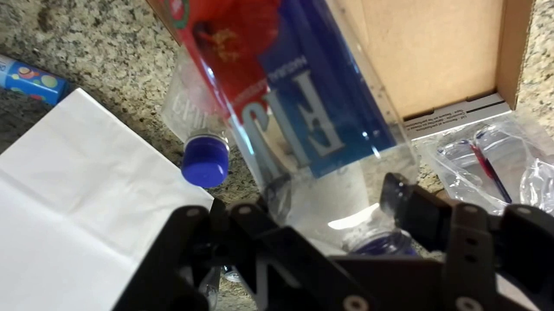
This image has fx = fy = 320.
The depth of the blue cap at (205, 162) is 20.8 centimeters.
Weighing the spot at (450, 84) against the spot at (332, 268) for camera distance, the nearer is the spot at (332, 268).
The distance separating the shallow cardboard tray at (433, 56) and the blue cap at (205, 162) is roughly 31.4 centimeters.
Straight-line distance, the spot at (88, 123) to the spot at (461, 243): 39.5 centimeters.
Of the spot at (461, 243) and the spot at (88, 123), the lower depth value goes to the spot at (461, 243).
